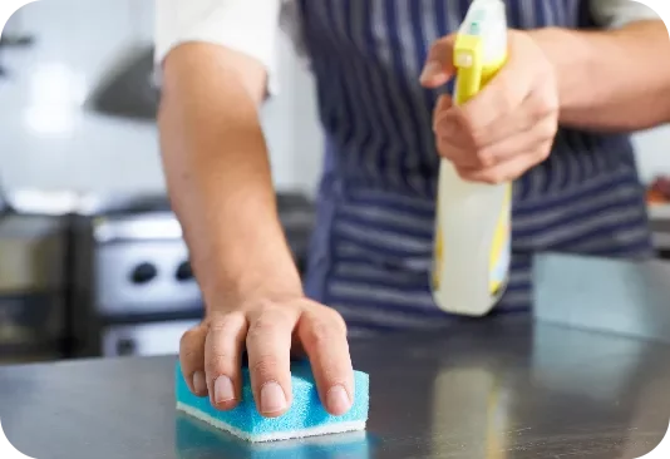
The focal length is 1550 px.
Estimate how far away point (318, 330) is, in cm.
84.9
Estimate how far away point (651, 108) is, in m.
1.190
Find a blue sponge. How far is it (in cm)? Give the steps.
Location: (291, 419)
Edge pixels: (178, 409), (366, 409)
Size in the image = 366 - 178 = 188 px
True size ~ 10.0 cm
Distance = focal length * true size / size in the image = 1550 * 10.0 / 188 = 82.4 cm
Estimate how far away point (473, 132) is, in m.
0.968
